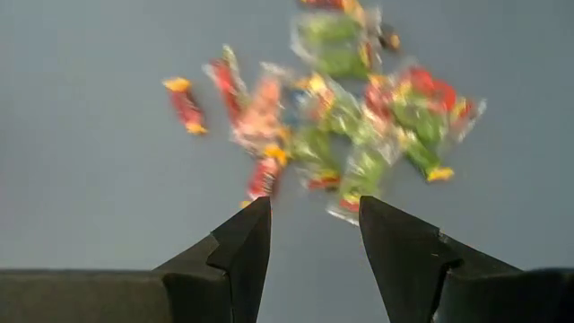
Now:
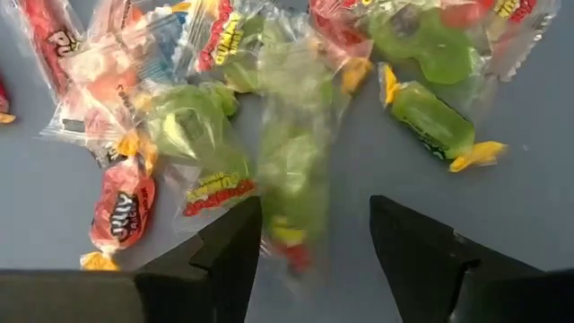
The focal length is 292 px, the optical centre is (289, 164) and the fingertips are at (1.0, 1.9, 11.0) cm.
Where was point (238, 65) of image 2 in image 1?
[330, 119]
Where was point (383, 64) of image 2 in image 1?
[399, 127]
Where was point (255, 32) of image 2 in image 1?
[340, 105]
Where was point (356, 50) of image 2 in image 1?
[387, 119]
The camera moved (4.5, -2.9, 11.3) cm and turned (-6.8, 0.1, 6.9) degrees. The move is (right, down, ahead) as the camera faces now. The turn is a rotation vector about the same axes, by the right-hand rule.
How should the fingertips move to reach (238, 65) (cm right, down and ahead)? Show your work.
Match in image 1: (330, 119)
Lens distortion: small
Without the rotation = (330, 119) rotated by (6.8, -0.1, -6.9) degrees = (323, 78)
Parallax in x = 323 - 238 = 85 px
Pixels from centre = 323 - 289 = 34 px
Depth = (focal length × move right - pixels from centre × move ahead) / parallax = (292 × 4.5 - 34 × 11.3) / 85 = (1314 - 384.2) / 85 = 929.8 / 85 = 10.9 cm
Right of the camera = (x - centre x) × depth / focal length = (238 - 289) × 10.9 / 292 = -1.9 cm
Down from the camera = (y - centre y) × depth / focal length = (65 - 164) × 10.9 / 292 = -3.7 cm
Offset = (right, down, depth) - fingertips = (-1.9, -3.7, 10.9) - (1.0, 1.9, 11.0) = (-2.9, -5.6, -0.1) cm
Between the fingers? no
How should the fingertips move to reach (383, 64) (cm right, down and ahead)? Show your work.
Match in image 1: (399, 127)
Lens distortion: small, but the parallax is too slight for a reliable depth
Depth by eye ≈ 10.6 cm
Right of the camera = (x - centre x) × depth / focal length = (383 - 289) × 10.6 / 292 = 3.4 cm
Down from the camera = (y - centre y) × depth / focal length = (64 - 164) × 10.6 / 292 = -3.6 cm
Offset = (right, down, depth) - fingertips = (3.4, -3.6, 10.6) - (1.0, 1.9, 11.0) = (2.4, -5.5, -0.4) cm
Between the fingers? no
